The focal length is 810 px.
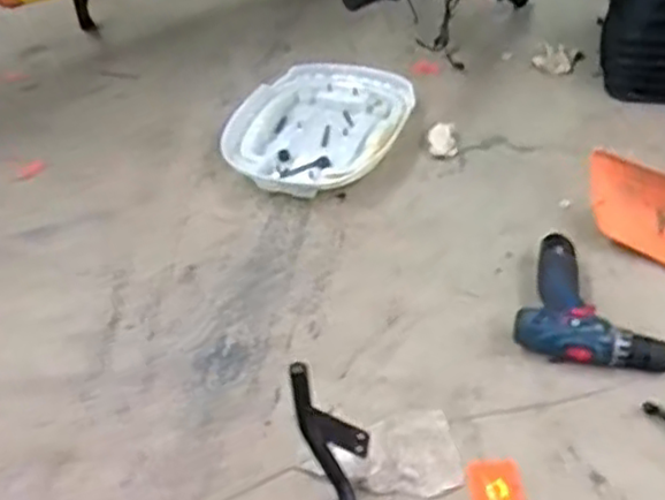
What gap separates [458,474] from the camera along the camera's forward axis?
0.862m

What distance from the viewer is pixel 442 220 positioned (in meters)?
1.168

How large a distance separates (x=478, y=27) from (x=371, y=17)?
21.2 cm

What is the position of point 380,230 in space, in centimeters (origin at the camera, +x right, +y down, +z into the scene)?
(6.8, -2.7, 115.3)

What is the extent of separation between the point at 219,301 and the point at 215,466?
24.9cm

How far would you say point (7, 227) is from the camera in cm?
117.2

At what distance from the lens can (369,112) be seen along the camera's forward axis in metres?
1.348

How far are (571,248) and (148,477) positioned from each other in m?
0.600

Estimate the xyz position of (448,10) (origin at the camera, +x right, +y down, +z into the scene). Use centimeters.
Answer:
(22.1, -45.6, 153.7)

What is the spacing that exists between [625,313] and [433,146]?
410 millimetres

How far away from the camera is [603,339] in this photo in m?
0.931

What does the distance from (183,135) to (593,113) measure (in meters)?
0.681

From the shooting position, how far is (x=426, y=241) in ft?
3.716

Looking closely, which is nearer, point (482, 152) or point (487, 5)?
point (482, 152)

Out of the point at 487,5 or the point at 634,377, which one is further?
the point at 487,5

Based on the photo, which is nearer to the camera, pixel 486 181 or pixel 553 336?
pixel 553 336

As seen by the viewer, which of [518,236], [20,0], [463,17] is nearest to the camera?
[518,236]

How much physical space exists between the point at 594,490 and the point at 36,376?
645 mm

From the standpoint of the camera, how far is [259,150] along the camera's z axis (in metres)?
1.270

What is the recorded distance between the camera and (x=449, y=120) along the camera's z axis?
4.324 feet

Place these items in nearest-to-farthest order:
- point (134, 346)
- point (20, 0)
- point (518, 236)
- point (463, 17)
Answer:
point (134, 346)
point (518, 236)
point (20, 0)
point (463, 17)

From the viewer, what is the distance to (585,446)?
87.7 cm

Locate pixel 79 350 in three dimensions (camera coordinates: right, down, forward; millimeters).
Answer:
(-309, 123, 1006)
